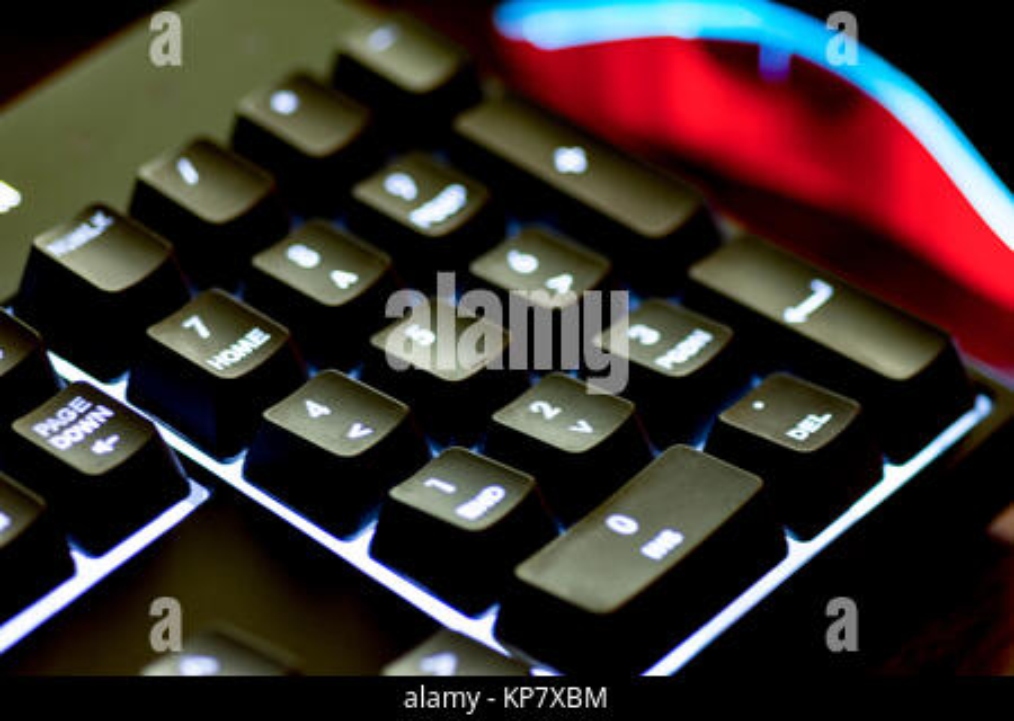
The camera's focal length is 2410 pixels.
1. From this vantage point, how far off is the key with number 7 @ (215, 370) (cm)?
About 28.9 centimetres.
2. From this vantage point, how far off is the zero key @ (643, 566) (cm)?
About 27.1 centimetres.
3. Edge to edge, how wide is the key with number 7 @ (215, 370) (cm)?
I'd put it at 1.9 centimetres.
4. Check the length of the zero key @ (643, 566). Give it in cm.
Somewhere around 3.3 centimetres.
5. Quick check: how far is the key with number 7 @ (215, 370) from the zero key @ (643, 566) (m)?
approx 0.057 metres
